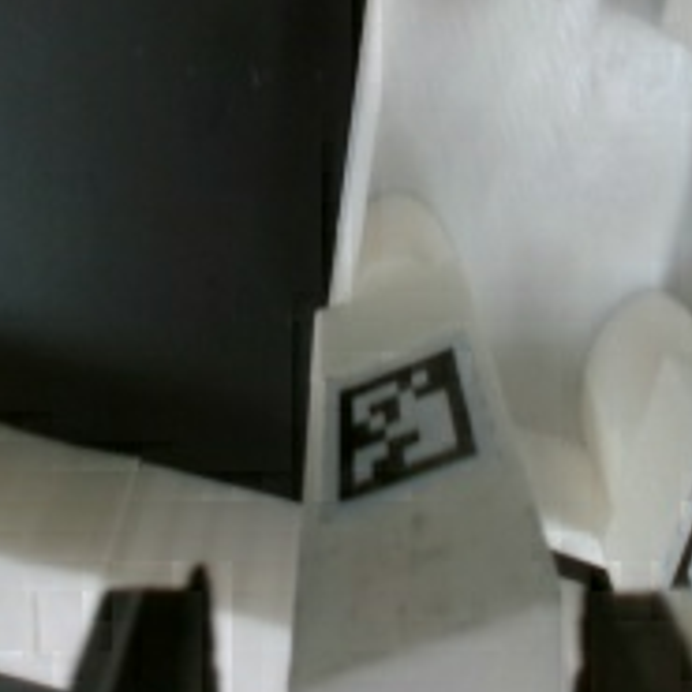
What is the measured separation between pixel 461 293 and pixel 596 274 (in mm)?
59

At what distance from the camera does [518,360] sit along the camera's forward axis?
0.521 ft

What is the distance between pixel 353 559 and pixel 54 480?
0.361ft

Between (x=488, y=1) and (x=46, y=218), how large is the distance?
11.3 centimetres

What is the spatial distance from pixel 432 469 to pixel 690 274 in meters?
0.10

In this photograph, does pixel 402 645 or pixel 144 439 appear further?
pixel 144 439

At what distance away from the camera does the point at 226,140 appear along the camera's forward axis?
0.476ft

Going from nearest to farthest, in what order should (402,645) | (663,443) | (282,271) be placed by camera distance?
(402,645)
(663,443)
(282,271)

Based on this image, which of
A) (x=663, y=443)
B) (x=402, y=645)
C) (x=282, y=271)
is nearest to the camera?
(x=402, y=645)

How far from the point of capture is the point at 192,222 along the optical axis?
15.1 cm

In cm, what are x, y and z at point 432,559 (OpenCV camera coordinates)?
(1.1, 1.5, 7.4)

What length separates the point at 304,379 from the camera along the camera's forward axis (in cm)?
16.1

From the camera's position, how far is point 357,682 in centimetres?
6.7

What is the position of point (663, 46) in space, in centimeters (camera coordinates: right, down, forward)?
(7.5, -4.0, 13.8)

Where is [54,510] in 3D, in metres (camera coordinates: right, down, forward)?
(-0.073, 0.023, 0.150)

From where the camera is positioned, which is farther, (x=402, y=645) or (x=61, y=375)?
(x=61, y=375)

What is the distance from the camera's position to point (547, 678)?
0.223ft

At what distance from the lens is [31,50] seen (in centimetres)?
14.1

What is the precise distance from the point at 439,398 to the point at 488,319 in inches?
2.62

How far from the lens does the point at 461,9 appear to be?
13.7cm

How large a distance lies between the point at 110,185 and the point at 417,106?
77 mm

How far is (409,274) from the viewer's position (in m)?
0.12

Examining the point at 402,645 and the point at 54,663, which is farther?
the point at 54,663
